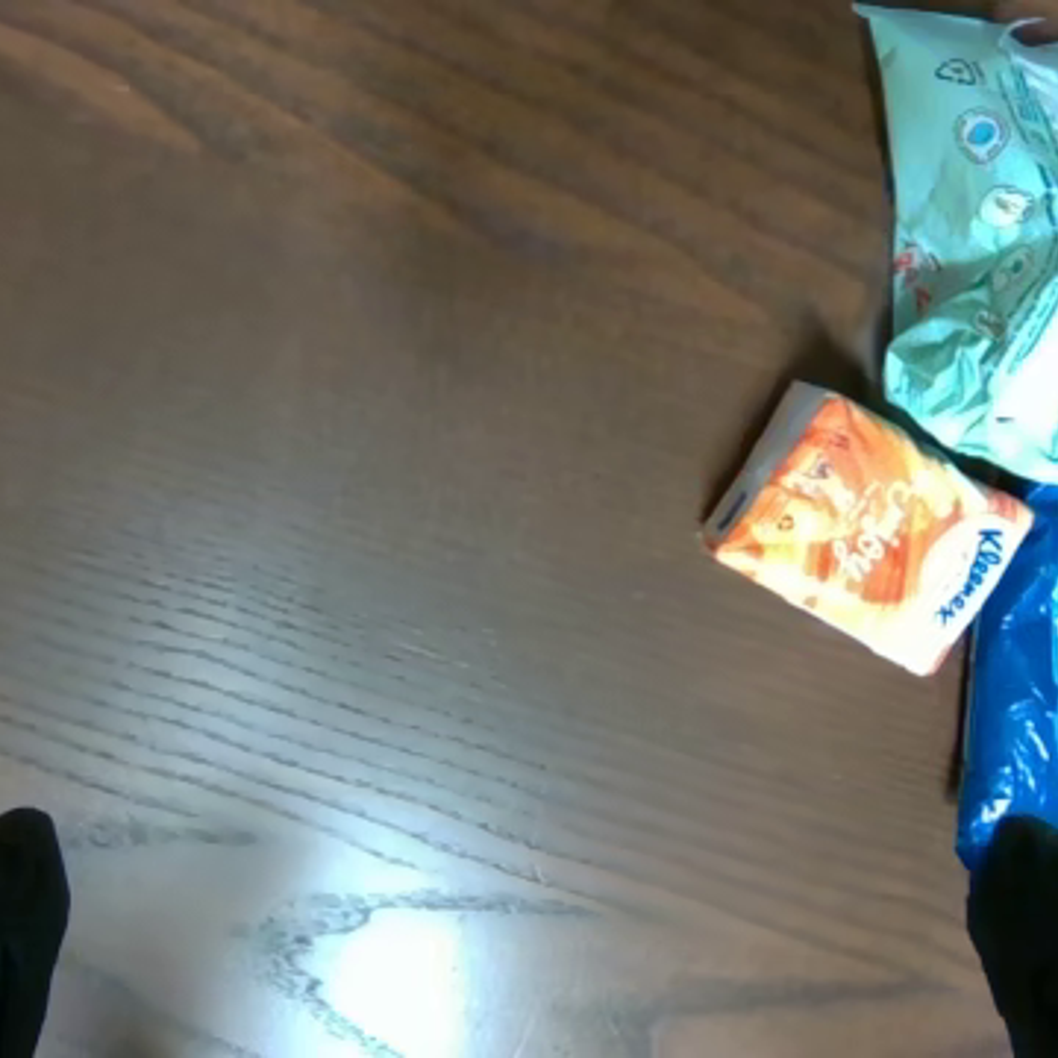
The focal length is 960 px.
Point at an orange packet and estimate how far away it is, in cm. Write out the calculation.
Pixel: (853, 524)
Opposite edges: (749, 460), (985, 598)
Size in pixels = √((985 − 749)² + (598 − 460)²) = 273 px
True size ≈ 7.3 cm
Depth = focal length × true size / size in pixels = 960 × 7.3 / 273 = 25.7 cm
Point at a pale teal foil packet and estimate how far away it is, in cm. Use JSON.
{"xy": [1012, 116], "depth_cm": 22.8}
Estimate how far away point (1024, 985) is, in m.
0.086
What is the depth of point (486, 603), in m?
0.275
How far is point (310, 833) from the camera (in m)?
0.282
